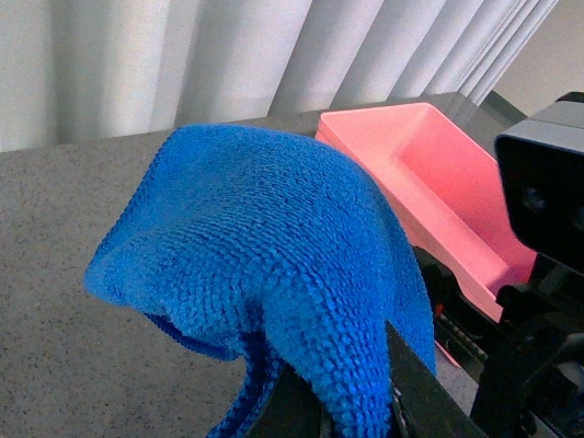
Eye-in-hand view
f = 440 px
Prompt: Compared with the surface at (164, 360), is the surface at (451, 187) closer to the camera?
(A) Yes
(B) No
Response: B

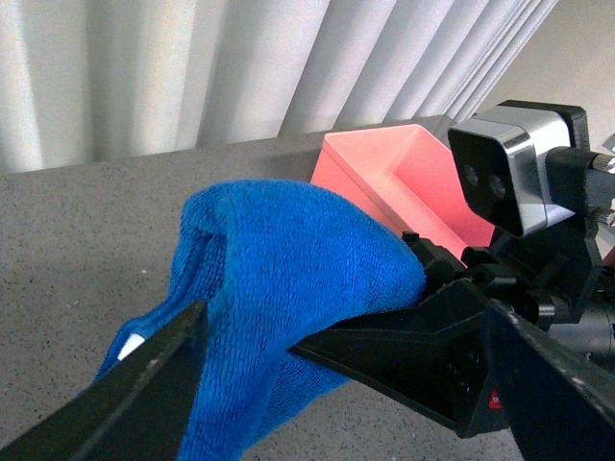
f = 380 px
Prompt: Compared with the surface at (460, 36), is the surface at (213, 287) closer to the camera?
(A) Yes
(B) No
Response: A

